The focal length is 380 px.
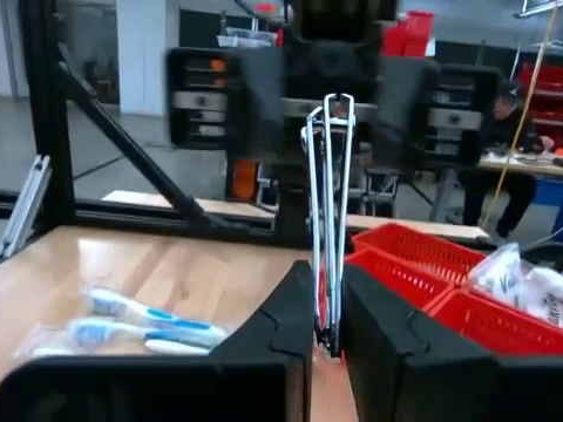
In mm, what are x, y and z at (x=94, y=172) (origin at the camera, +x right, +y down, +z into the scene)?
(-1714, -349, 3471)

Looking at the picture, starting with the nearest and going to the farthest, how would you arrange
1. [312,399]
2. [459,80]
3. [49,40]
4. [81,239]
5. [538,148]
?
[459,80]
[312,399]
[49,40]
[81,239]
[538,148]

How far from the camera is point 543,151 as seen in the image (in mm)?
2331

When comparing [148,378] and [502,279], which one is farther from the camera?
[502,279]

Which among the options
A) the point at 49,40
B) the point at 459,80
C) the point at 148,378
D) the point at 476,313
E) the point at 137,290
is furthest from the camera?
the point at 49,40

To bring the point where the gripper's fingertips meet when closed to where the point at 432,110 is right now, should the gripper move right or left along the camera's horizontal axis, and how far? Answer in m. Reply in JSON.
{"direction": "right", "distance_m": 0.071}

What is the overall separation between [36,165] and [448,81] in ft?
1.809

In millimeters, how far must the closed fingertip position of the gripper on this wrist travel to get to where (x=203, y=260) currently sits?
433

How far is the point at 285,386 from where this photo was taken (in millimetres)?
34

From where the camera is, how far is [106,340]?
34.7cm

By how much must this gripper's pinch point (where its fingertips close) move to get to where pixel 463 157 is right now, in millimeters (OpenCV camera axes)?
(93, -50, 107)

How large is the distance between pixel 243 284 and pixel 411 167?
0.318m

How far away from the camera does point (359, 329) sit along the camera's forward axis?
0.078m

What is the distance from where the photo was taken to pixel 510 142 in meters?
2.213

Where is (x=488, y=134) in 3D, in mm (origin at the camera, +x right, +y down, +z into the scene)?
(115, -43, 209)

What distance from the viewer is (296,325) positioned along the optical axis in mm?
67

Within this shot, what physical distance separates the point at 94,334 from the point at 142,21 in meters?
4.804

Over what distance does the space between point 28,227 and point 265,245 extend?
32.8 cm

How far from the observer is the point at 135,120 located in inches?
188.99

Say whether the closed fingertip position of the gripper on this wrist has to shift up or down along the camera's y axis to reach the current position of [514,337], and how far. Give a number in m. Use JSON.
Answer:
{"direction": "down", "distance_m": 0.103}

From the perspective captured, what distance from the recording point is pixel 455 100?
20.5 cm

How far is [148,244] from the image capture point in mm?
552

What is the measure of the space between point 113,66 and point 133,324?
5091 mm

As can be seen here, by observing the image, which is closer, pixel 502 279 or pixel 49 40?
pixel 502 279

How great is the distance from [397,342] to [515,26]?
4966 mm

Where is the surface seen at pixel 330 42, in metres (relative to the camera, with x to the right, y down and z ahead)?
(0.027, -0.095, 0.213)

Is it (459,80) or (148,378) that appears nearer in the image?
(148,378)
